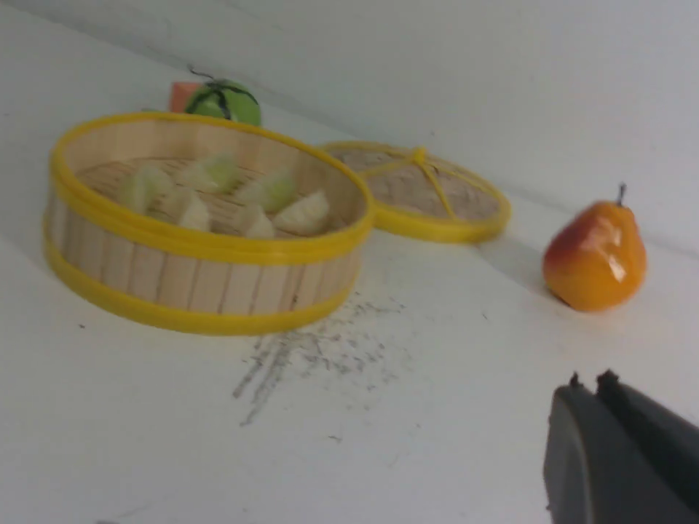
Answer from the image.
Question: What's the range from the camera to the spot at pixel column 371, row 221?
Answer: 44.1 cm

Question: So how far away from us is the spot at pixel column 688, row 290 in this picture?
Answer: 61.2 cm

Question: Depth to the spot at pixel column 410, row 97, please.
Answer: 82.8 cm

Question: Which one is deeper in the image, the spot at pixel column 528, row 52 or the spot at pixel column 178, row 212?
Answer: the spot at pixel column 528, row 52

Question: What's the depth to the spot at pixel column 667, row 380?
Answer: 45.9 cm

